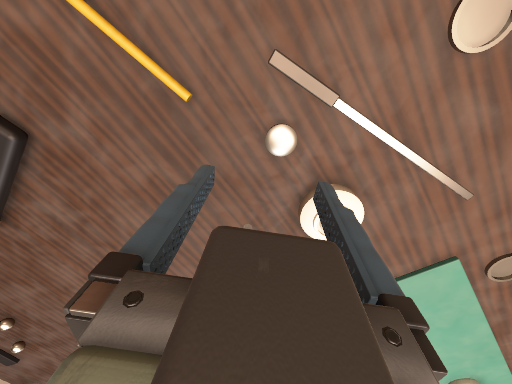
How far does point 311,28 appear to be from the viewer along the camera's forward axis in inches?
7.59

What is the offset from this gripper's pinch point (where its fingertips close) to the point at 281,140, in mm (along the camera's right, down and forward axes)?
(21, -50, 65)

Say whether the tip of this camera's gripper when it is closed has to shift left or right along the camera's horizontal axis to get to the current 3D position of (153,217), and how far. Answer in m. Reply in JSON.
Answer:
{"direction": "left", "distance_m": 0.056}

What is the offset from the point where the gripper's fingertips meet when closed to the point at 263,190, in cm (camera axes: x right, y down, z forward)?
(0.3, 0.5, 10.6)

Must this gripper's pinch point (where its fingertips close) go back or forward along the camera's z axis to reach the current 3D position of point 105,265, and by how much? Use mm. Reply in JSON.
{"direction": "back", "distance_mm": 98}

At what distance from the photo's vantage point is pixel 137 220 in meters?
0.312

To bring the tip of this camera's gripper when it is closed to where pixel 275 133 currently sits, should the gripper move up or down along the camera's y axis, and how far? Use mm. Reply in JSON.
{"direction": "up", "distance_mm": 57}

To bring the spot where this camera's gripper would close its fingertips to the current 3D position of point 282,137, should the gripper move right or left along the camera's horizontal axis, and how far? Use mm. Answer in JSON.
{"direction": "right", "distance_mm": 22}

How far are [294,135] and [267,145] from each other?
32 millimetres

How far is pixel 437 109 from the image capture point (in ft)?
0.711

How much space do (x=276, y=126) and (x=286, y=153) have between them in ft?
0.106

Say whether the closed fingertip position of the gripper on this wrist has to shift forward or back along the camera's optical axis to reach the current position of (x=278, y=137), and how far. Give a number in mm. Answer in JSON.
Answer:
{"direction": "forward", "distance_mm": 64}

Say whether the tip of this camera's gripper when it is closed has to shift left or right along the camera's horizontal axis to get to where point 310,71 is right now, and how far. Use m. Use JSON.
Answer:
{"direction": "right", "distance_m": 0.047}

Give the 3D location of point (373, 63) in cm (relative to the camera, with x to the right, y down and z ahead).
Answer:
(11.3, -12.4, 20.2)

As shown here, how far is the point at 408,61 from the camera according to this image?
19.9 cm

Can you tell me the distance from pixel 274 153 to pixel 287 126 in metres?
0.033

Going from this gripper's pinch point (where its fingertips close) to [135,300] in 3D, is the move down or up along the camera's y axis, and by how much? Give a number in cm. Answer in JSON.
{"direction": "down", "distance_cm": 3.5}

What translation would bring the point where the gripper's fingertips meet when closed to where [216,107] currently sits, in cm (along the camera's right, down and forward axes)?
(-5.1, -8.5, 6.2)

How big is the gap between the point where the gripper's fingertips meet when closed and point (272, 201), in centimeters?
11.5

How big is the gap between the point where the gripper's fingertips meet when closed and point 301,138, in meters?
0.100
